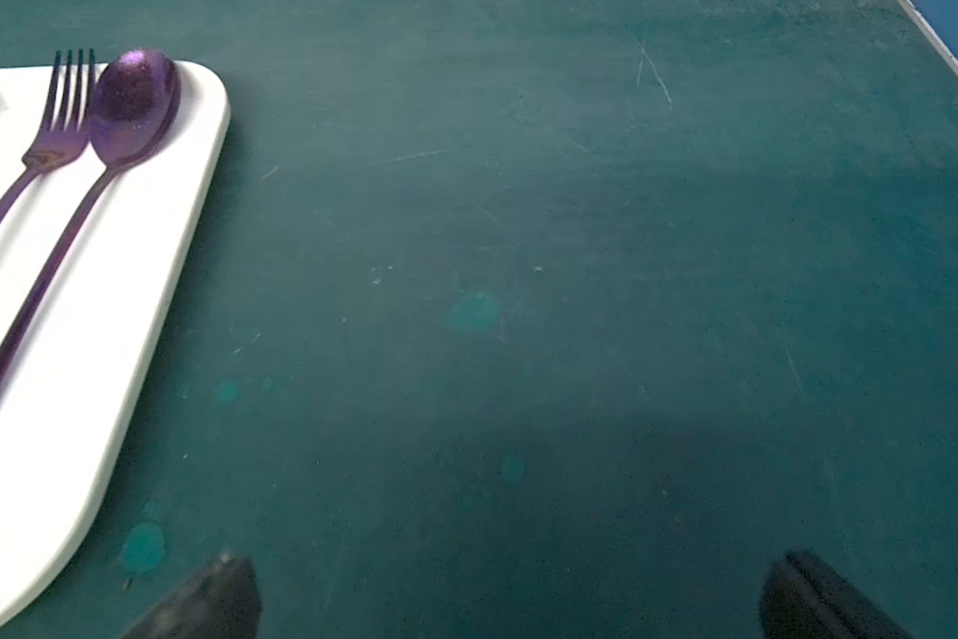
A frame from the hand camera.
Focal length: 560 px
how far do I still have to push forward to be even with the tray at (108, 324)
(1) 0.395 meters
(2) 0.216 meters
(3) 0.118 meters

3

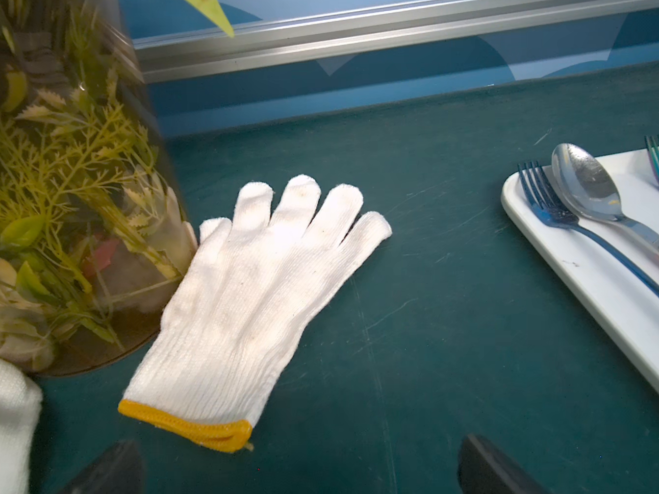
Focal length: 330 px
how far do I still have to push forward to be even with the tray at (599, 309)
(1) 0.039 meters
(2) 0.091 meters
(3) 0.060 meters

2

